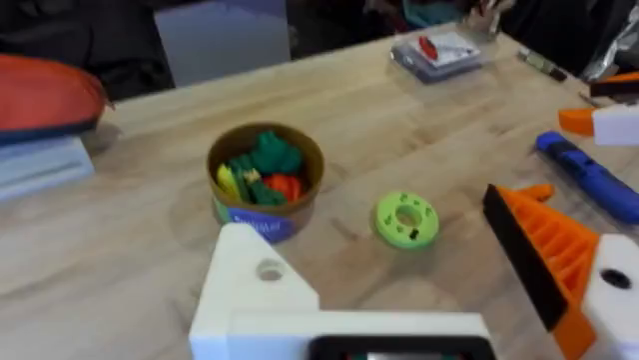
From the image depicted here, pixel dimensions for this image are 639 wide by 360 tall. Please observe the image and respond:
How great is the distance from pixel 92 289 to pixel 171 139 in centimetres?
24.1

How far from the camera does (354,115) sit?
65.3cm

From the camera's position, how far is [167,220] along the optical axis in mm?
462

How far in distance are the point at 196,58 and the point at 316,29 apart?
3.731 feet

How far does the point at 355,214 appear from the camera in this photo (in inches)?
20.15

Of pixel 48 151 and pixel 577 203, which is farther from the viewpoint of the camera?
pixel 577 203

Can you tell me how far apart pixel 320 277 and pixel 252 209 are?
0.423 ft

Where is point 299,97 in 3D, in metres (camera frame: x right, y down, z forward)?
(-0.032, -0.157, 0.662)

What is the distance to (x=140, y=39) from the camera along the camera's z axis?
1.27m

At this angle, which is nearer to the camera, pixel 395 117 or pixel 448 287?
pixel 448 287

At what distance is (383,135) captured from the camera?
2.061 feet

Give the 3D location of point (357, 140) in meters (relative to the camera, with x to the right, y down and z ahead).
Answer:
(0.070, -0.072, 0.611)

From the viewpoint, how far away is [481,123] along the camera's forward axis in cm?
69.2

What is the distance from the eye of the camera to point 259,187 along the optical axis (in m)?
0.42

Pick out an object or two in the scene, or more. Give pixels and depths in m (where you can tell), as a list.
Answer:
- bare white holder (250, 290)
- bucket (265, 180): 0.450 m

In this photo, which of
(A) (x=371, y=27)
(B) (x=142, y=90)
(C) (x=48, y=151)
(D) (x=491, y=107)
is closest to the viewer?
(C) (x=48, y=151)

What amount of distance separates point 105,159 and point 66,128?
0.07 meters

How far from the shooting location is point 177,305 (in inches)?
15.60
